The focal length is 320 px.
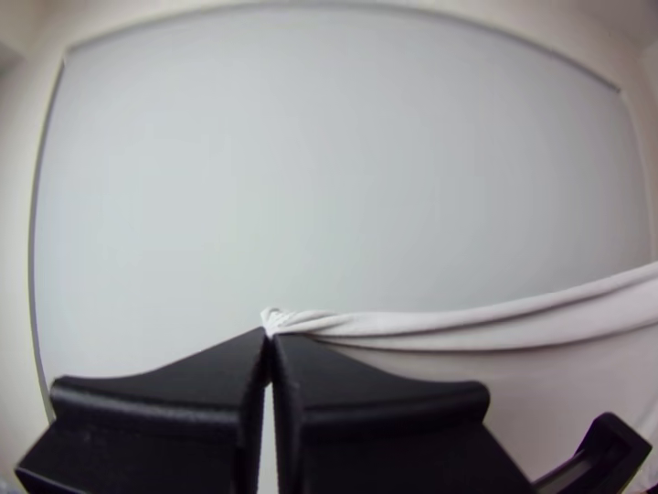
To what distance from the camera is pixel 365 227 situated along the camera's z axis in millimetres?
551

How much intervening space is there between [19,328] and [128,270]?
0.438 metres

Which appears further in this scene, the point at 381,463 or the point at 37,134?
the point at 37,134

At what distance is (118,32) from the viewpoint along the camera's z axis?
538mm

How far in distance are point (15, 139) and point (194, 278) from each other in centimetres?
72.4

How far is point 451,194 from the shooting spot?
1.833 feet

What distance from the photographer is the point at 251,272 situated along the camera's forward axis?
0.540m

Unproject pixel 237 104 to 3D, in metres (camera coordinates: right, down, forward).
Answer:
(-0.166, -0.274, 0.543)

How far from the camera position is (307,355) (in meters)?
0.074

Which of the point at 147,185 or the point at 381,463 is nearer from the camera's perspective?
the point at 381,463

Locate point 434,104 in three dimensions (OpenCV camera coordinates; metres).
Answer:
(0.220, -0.277, 0.559)

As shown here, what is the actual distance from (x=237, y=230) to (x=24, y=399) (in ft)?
2.702

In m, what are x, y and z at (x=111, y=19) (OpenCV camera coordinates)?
(-0.551, -0.643, 0.539)

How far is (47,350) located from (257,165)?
26.95 inches

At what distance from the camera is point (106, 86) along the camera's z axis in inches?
21.00

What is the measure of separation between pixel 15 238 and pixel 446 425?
943 millimetres

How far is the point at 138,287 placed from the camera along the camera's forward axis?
529 mm

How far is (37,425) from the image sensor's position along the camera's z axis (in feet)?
1.606

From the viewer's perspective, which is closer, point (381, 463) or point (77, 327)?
point (381, 463)

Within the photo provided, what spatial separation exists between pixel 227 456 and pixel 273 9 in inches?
30.15

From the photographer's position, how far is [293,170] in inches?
21.48
